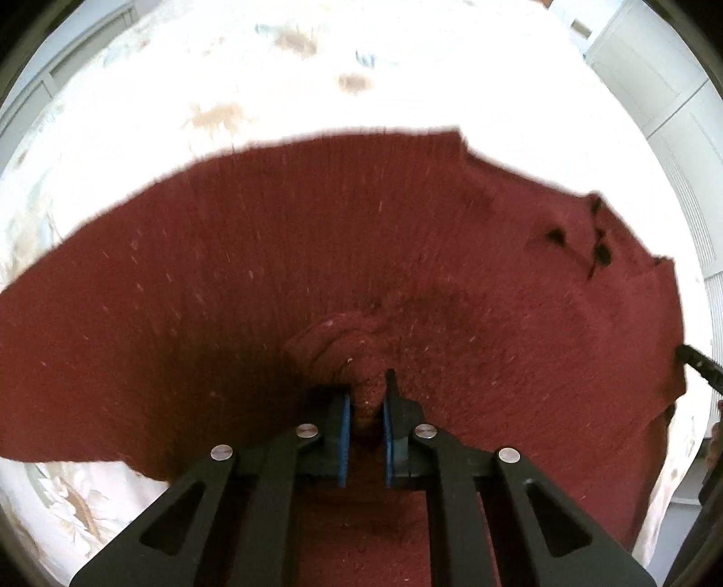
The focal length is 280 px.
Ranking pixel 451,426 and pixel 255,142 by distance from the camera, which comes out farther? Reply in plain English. In this photo, of pixel 451,426 and pixel 255,142, the more distant one is pixel 255,142.
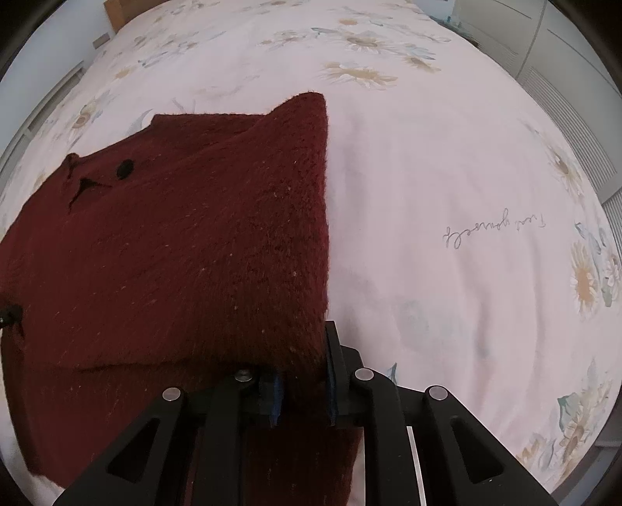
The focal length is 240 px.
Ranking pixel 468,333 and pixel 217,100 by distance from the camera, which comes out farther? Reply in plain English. In this photo, of pixel 468,333 and pixel 217,100, the more distant one is pixel 217,100.
